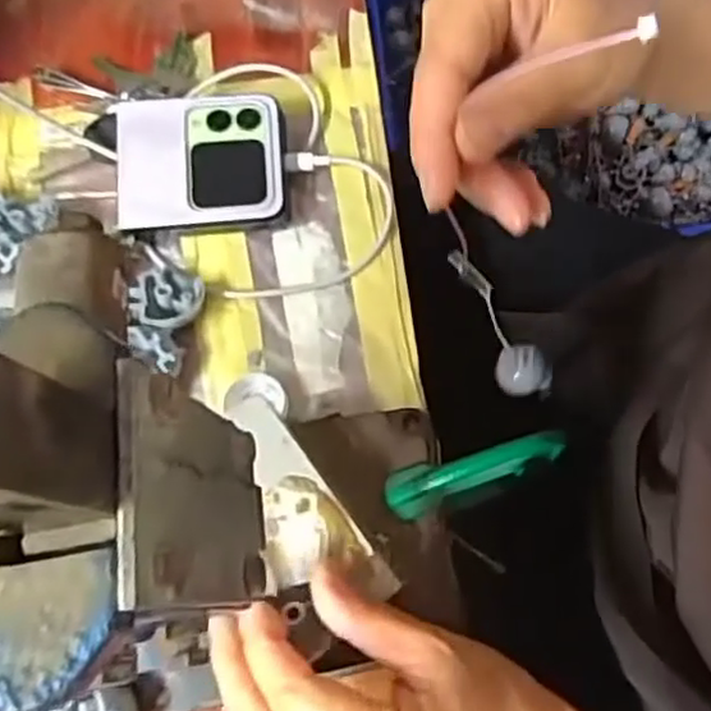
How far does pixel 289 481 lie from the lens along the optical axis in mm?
349

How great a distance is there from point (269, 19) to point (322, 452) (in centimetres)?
30.9

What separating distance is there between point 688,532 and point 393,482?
13.5 centimetres

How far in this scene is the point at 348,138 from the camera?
0.463 meters

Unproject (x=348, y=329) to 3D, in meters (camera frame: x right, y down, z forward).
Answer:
(-0.001, -0.016, 0.428)

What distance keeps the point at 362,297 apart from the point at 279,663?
203 mm

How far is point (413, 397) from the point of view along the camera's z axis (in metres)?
0.408

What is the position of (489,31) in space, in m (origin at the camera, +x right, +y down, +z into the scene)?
(0.043, -0.105, 0.234)

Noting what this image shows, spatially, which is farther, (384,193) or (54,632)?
(384,193)

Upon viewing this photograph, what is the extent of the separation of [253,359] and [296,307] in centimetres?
3.6

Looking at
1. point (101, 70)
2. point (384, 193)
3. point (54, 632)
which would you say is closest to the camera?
point (54, 632)

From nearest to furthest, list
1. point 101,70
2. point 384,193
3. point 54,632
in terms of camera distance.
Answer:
point 54,632 → point 384,193 → point 101,70

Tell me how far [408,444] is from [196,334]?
0.139 meters

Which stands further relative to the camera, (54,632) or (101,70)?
(101,70)

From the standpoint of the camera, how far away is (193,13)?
1.706 ft

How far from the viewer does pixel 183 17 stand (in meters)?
0.517

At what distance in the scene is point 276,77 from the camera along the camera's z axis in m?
0.475

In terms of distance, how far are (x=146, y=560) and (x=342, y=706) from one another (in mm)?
136

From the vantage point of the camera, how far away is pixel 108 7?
1.715 feet

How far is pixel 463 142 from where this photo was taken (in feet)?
0.754

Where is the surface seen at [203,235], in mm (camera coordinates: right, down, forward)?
(-80, -69, 450)

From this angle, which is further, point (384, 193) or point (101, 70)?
point (101, 70)

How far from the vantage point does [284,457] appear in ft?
1.160
